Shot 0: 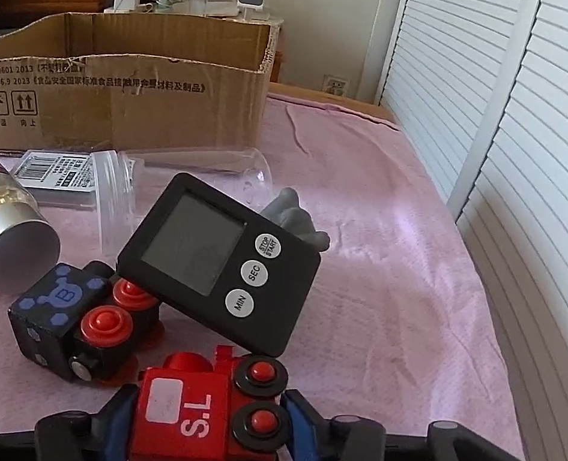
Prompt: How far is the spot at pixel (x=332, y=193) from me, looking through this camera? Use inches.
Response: It's about 12.6 inches away.

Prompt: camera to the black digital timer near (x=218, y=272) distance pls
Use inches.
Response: Estimated at 6.4 inches.

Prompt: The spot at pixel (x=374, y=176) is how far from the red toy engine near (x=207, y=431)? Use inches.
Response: I get 11.0 inches.

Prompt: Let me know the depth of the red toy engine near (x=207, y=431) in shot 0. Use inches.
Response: Approximately 4.3 inches.

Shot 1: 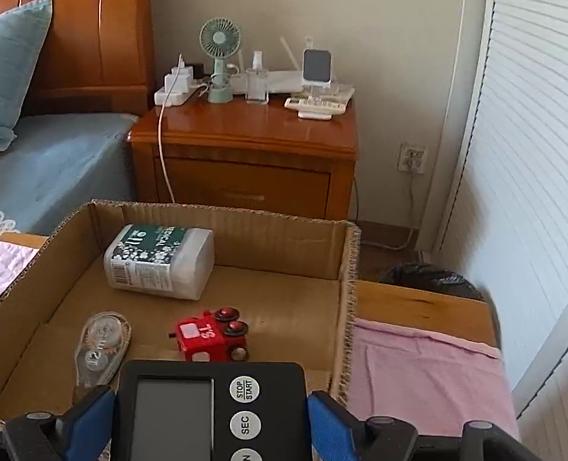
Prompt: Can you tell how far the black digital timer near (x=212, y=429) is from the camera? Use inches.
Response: Roughly 4.3 inches from the viewpoint.

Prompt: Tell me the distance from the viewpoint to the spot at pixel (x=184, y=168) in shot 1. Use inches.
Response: Looks like 36.3 inches.

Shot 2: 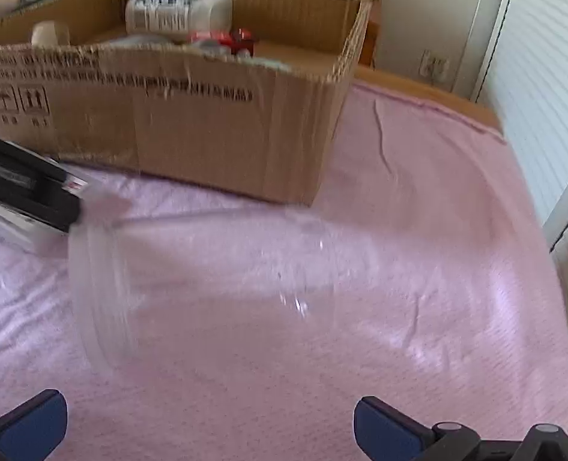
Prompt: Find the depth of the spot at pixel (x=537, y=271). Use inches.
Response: It's about 9.2 inches away.

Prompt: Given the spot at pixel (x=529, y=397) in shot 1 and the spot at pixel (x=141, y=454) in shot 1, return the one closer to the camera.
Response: The spot at pixel (x=141, y=454) in shot 1 is in front.

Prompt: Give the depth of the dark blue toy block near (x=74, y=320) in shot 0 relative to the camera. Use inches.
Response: It's roughly 5.8 inches from the lens.

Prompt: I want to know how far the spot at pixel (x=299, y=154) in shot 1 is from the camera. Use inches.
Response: Close to 34.5 inches.

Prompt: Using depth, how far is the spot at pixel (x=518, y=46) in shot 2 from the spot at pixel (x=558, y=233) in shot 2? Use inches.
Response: approx 23.3 inches

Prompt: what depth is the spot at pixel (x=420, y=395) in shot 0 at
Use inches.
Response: About 7.2 inches from the camera.

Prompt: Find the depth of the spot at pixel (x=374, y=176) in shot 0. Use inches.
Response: The depth is 14.0 inches.

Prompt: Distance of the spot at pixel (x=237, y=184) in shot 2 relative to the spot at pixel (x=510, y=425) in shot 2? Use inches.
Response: Somewhere around 6.9 inches.

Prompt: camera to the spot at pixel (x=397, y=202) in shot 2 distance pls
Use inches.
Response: It's 10.3 inches away.

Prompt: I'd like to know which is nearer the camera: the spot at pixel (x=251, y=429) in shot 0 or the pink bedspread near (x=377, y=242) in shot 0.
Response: The spot at pixel (x=251, y=429) in shot 0 is nearer.

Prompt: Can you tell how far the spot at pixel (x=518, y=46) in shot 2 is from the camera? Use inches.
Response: I'd say 35.2 inches.

